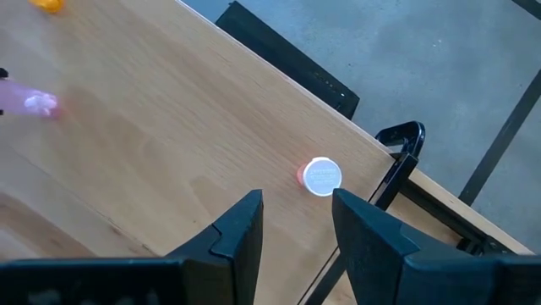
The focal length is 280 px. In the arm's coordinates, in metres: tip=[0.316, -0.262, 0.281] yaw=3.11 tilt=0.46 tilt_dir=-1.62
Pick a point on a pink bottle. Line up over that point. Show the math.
Pink bottle: pixel (23, 101)
Where the gripper would land: (285, 188)
Gap right in the picture: about -0.235 m
Gap up in the picture: about 0.077 m
Picture right, in the arm's axes = (cos(yaw), sin(yaw)) = (cos(3.11), sin(3.11)) = (-1.000, 0.032)
Picture up, in the arm's axes = (-sin(yaw), cos(yaw)) = (-0.032, -1.000)
Move = gap right * picture right + gap up * picture up = -0.235 * (-1.000, 0.032) + 0.077 * (-0.032, -1.000) = (0.233, -0.085) m
Goal = tip + move = (0.316, -0.262) + (0.233, -0.085) = (0.549, -0.347) m
Length of the move = sqrt(0.233^2 + (-0.085)^2) = 0.248 m
Lined up before moving (within 0.02 m)? 0.248 >= 0.02, so no
